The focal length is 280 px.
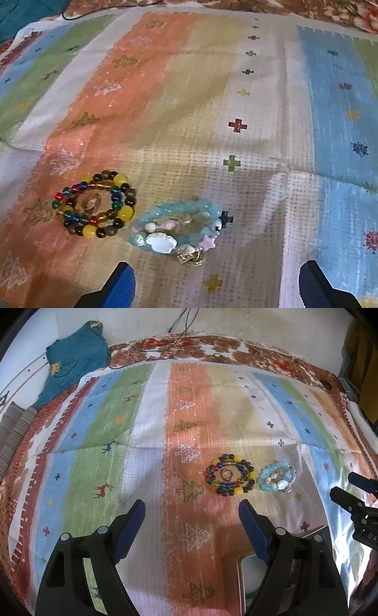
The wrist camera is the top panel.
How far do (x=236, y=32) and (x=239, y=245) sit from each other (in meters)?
0.387

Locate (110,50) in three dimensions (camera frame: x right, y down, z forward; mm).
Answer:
(-137, -182, 449)

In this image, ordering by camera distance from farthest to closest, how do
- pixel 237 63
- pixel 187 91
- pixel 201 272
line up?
pixel 237 63 > pixel 187 91 > pixel 201 272

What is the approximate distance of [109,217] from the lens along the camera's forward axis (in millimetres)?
244

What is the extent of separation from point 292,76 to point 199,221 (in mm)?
249

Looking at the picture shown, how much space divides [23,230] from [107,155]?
12.0 cm

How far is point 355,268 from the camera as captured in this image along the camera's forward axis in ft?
0.607

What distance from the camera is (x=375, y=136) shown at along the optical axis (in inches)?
11.01

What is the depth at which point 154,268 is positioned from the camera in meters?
0.208

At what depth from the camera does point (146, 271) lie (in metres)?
0.208

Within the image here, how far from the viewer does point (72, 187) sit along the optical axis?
0.882ft

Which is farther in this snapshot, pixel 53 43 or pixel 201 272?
pixel 53 43

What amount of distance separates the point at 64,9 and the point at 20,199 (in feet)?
2.132

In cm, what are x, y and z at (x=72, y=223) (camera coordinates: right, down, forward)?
(-11.1, 6.2, 24.3)

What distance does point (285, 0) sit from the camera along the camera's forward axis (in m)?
0.567

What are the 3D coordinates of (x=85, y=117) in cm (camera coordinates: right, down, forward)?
(-13.3, -4.9, 34.1)

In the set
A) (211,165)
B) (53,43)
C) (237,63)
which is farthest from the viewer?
(53,43)

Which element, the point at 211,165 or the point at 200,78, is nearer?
the point at 211,165

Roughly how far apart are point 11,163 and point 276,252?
12.55 inches

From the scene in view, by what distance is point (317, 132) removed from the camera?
28.5 centimetres

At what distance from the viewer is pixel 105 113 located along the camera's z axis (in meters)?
0.341

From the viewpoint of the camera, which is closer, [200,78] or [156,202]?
[156,202]

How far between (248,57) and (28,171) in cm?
33.8
